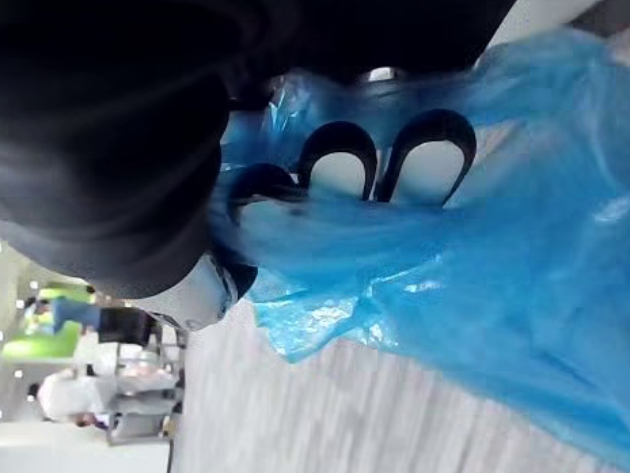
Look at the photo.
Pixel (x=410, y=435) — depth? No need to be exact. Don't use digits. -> nine hundred seventy-eight millimetres
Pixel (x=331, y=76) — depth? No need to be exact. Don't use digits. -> seventy-nine millimetres
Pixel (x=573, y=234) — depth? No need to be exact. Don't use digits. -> one hundred seven millimetres
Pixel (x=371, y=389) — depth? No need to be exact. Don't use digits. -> one thousand one hundred thirty-eight millimetres
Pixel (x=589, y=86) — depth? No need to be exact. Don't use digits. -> one hundred four millimetres
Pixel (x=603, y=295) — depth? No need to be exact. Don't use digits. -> one hundred three millimetres
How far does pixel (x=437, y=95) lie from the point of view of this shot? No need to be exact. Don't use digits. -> eighty-nine millimetres
